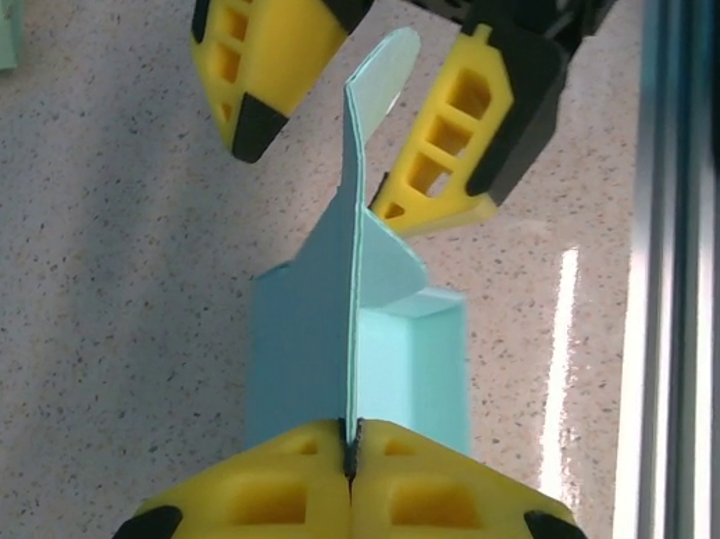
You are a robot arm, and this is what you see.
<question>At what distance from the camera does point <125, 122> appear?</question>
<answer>341 mm</answer>
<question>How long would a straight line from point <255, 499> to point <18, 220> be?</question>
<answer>326 mm</answer>
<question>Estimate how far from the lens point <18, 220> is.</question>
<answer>324 mm</answer>
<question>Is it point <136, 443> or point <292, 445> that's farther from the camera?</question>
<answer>point <136, 443></answer>
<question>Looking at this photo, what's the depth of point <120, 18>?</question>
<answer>358 mm</answer>
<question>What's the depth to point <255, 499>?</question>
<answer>71 mm</answer>
